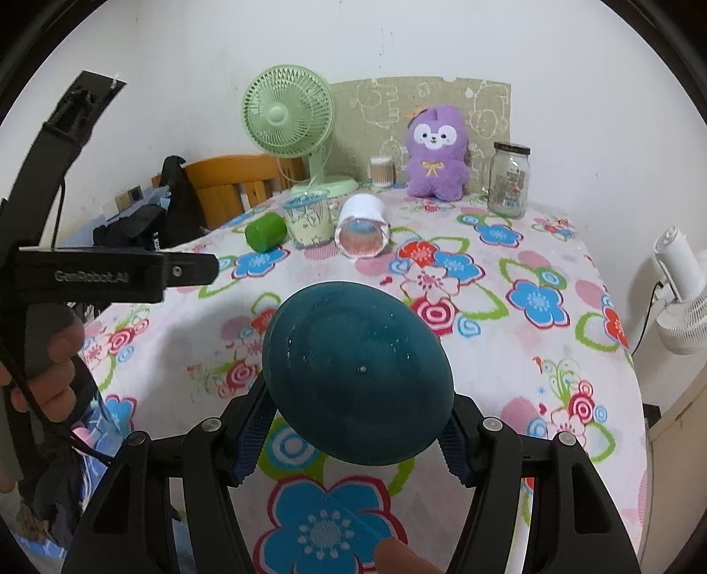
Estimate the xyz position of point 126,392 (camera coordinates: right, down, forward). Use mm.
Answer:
(-233, 95, 197)

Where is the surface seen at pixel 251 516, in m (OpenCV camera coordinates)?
(-0.063, 0.135, 0.122)

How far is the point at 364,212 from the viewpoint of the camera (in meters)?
0.322

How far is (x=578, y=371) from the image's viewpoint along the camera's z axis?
0.174 m

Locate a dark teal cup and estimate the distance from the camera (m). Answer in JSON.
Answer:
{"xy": [358, 375], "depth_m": 0.074}

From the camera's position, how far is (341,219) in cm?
33.2

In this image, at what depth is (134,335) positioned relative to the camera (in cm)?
27.0

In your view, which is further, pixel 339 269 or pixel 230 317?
pixel 339 269

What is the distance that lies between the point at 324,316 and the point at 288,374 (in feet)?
0.068

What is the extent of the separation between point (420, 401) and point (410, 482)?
106mm

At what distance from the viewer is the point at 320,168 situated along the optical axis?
1.985 feet

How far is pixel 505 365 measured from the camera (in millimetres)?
196

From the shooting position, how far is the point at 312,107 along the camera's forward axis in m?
0.429

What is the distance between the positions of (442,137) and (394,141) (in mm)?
156

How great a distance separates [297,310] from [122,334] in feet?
1.159

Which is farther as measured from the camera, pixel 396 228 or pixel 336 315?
pixel 396 228

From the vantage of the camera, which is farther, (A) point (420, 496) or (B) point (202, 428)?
(A) point (420, 496)

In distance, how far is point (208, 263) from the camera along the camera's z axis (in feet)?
0.462
